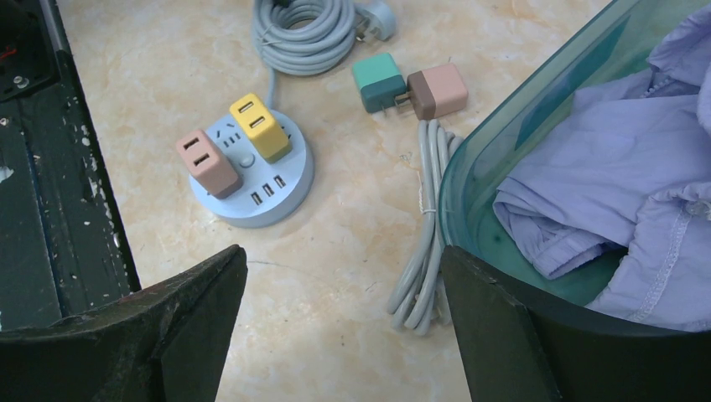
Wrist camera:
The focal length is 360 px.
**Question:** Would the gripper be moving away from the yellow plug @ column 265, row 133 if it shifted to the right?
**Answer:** yes

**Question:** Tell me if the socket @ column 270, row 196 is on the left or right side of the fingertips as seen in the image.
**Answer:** left

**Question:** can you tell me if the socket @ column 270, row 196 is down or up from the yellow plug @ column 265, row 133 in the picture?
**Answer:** down

